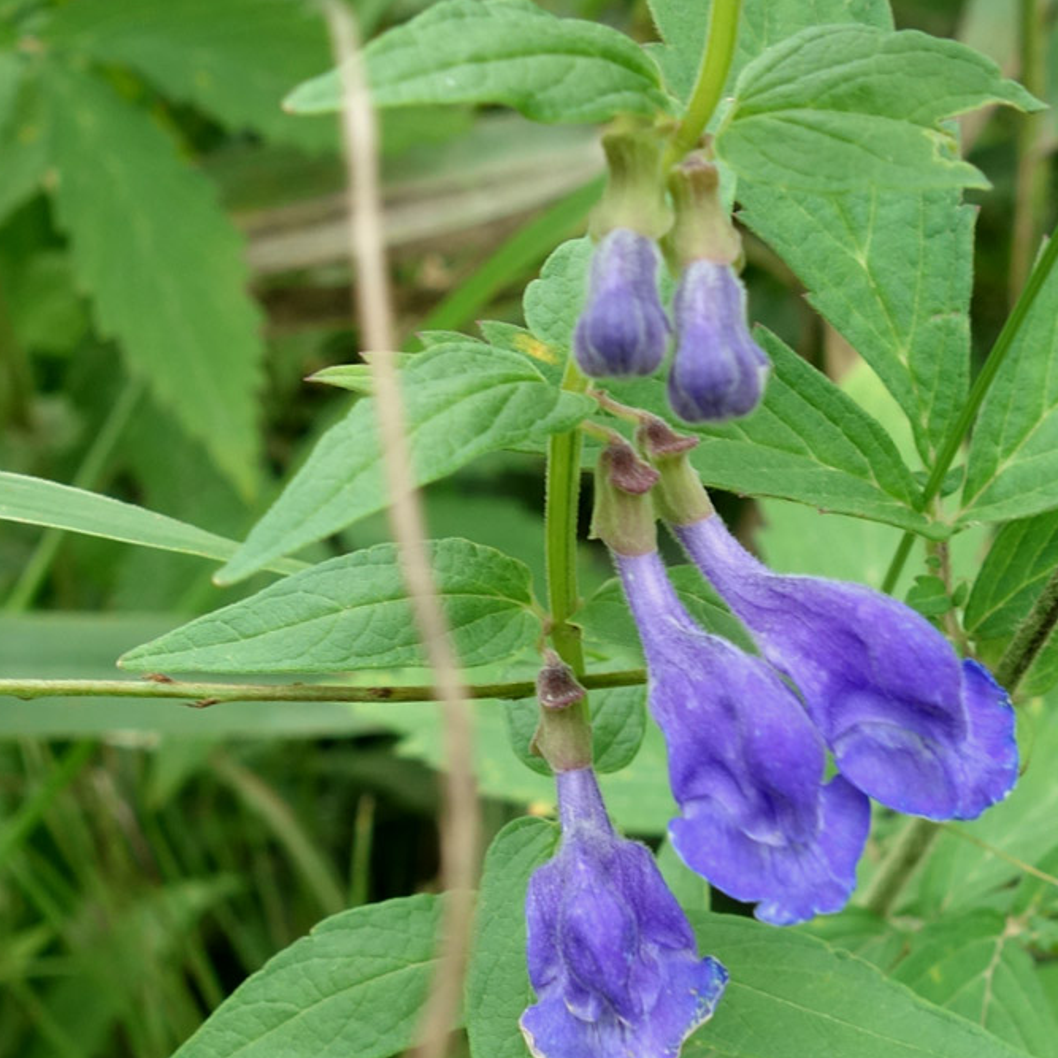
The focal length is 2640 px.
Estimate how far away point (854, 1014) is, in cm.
16.7
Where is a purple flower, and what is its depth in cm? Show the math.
Pixel: (744, 765)
Edges: (630, 555), (824, 914)
Span in pixels = sqrt((824 - 630)^2 + (914 - 555)^2) = 408 px
Physical span ≈ 2.5 cm
Distance = focal length * physical span / span in pixels = 2640 * 2.5 / 408 = 16.2 cm
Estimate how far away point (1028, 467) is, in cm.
18.7
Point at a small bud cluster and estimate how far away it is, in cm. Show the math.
Pixel: (697, 289)
Edges: (630, 127), (701, 421)
Span in pixels = sqrt((701 - 630)^2 + (421 - 127)^2) = 302 px
Physical span ≈ 1.7 cm
Distance = focal length * physical span / span in pixels = 2640 * 1.7 / 302 = 14.9 cm
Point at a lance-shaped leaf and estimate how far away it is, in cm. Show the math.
Pixel: (357, 614)
Edges: (122, 660), (530, 590)
Span in pixels = sqrt((530 - 122)^2 + (660 - 590)^2) = 414 px
Physical span ≈ 2.5 cm
Distance = focal length * physical span / span in pixels = 2640 * 2.5 / 414 = 15.9 cm
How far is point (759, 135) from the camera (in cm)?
15.5
